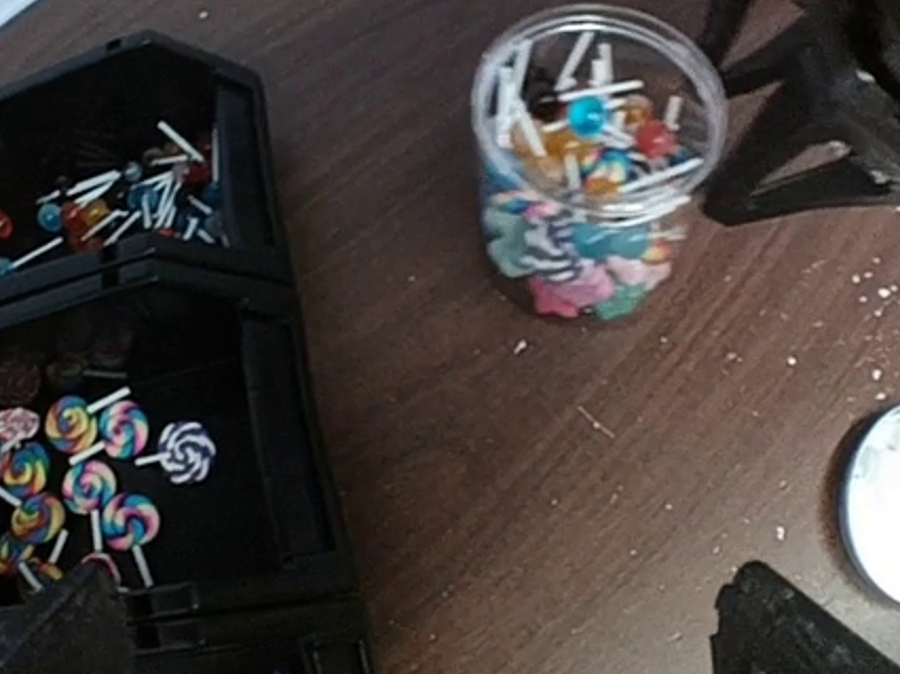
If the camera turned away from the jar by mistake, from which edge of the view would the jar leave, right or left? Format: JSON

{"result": "right"}

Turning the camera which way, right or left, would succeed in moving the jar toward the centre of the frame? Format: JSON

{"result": "right"}

